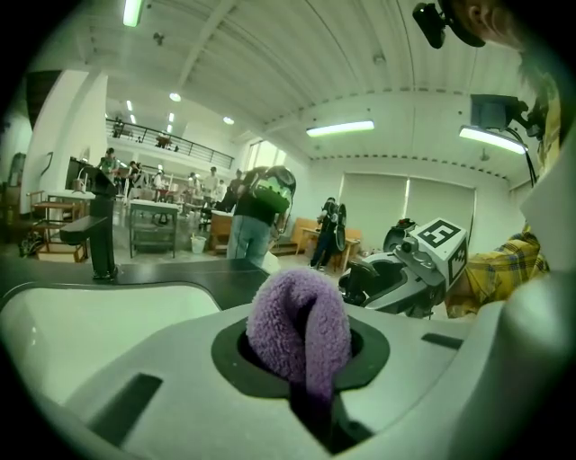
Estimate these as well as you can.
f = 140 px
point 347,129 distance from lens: 188 centimeters
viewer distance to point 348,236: 351 centimeters
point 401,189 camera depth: 287 centimeters
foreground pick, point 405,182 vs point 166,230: point 166,230
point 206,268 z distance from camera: 34 centimeters
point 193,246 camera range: 203 centimeters
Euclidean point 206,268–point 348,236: 360 centimeters
